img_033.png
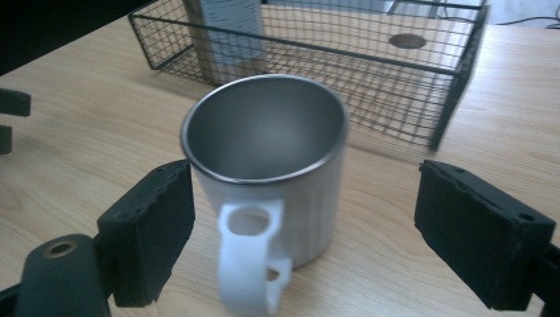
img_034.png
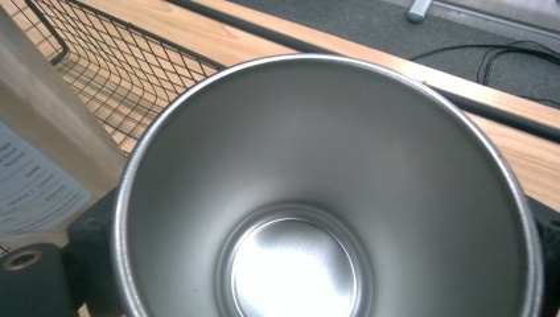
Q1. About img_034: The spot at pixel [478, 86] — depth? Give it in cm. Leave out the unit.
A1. 24.5

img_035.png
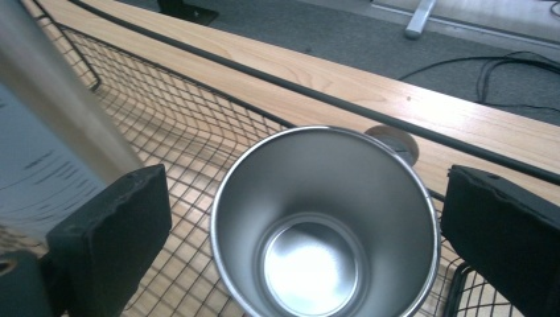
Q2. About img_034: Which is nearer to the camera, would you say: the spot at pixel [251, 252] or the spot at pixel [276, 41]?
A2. spot at pixel [251, 252]

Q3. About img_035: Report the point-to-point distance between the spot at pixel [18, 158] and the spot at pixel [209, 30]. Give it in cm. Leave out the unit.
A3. 28.0

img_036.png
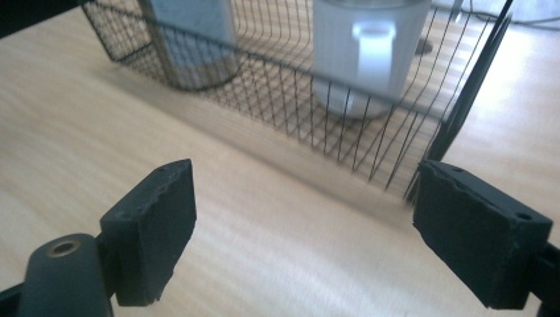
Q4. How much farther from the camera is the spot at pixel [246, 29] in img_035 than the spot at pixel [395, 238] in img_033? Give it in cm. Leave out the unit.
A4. 123.4

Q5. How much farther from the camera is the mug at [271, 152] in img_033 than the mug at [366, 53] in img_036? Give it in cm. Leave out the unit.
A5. 2.7

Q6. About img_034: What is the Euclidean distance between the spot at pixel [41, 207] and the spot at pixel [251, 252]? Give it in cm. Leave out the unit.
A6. 10.9

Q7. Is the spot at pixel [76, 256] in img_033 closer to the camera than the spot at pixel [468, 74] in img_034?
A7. yes

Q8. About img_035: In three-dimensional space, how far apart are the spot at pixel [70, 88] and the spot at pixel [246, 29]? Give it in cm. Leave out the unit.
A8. 143.4

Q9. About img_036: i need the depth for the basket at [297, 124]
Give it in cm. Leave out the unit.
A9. 26.2

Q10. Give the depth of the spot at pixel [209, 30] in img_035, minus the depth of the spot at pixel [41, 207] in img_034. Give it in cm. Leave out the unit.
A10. 21.7

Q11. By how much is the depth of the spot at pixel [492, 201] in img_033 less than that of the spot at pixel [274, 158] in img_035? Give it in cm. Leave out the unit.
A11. 5.9

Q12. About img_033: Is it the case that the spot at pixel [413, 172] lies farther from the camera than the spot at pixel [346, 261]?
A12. yes

